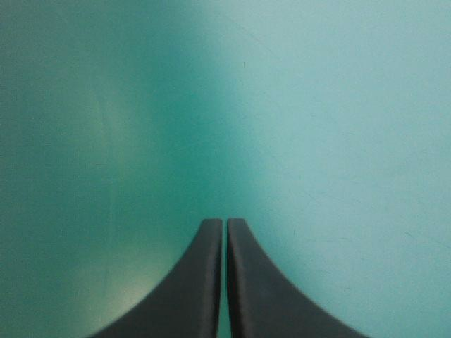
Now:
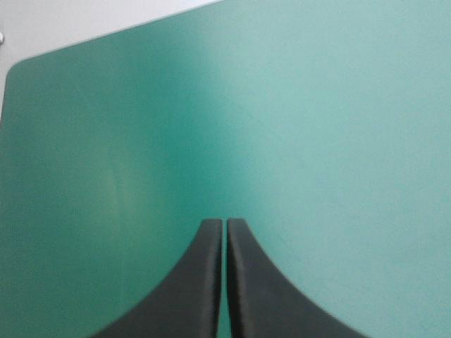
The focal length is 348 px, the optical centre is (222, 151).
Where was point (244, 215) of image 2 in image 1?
[234, 134]
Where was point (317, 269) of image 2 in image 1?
[306, 185]
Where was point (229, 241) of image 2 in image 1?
on the gripper
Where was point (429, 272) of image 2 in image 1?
[419, 186]
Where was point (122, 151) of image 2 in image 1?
[102, 69]
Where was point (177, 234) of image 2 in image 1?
[165, 154]
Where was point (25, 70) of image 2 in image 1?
out of view
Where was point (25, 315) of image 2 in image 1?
[15, 235]
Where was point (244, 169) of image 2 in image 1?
[234, 87]
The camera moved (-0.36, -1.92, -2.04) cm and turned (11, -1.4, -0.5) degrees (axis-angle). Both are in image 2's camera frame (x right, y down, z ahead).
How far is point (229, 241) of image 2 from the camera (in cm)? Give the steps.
Same point in image 1: it moves with the camera, so can't triangulate
Depth ≈ 10.0 cm
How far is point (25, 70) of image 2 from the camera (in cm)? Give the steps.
Same point in image 1: out of view, so can't triangulate
Depth ≈ 64.2 cm
